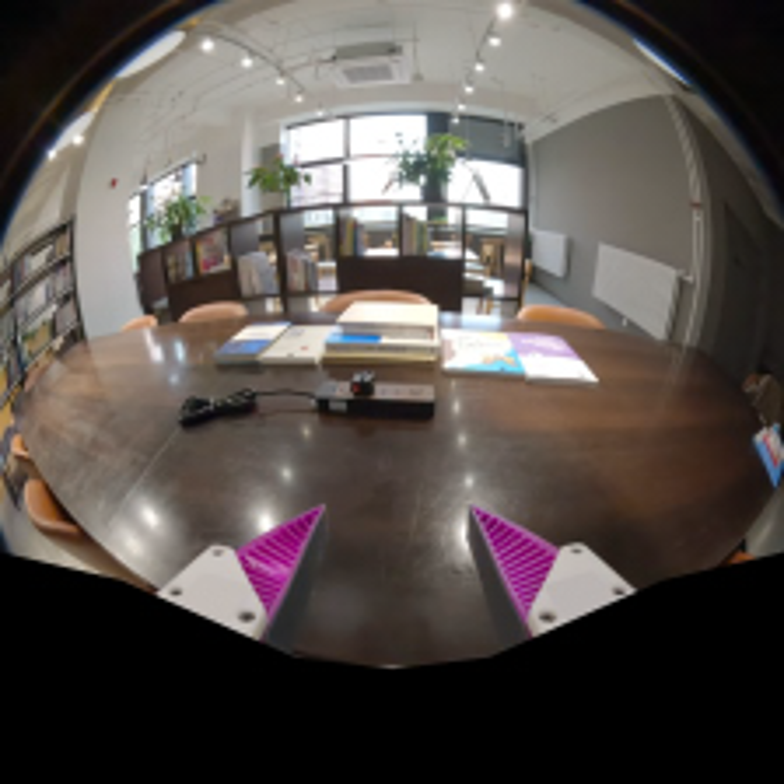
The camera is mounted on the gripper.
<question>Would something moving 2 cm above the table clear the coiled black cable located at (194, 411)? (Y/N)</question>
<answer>N</answer>
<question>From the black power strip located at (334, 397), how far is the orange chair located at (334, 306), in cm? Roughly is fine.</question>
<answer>67 cm</answer>
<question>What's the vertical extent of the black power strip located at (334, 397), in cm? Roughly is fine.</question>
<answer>3 cm</answer>
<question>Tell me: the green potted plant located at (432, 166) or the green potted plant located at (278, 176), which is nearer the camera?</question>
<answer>the green potted plant located at (432, 166)</answer>
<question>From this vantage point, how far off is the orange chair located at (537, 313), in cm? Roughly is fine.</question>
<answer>108 cm</answer>
